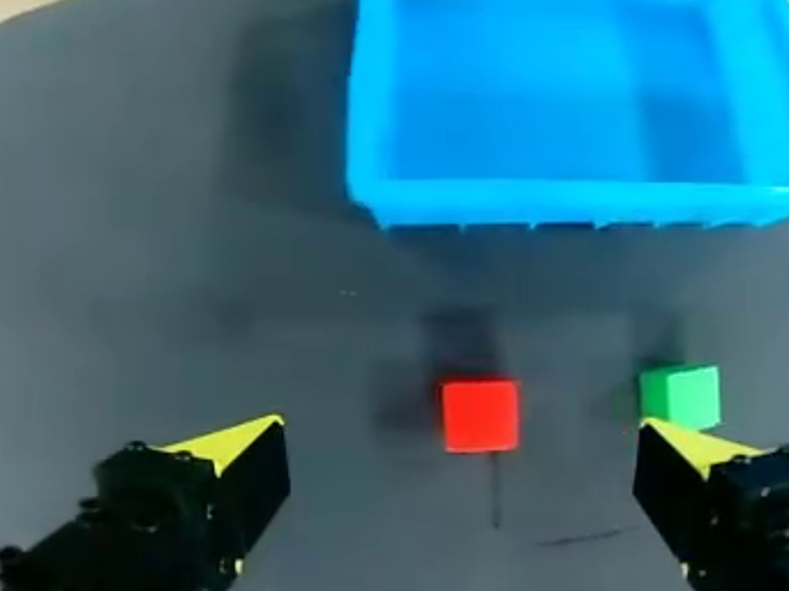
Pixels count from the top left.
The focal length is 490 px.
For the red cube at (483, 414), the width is three centimetres.
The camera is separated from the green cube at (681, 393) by twenty centimetres.
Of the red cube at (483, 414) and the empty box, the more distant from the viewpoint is the empty box.
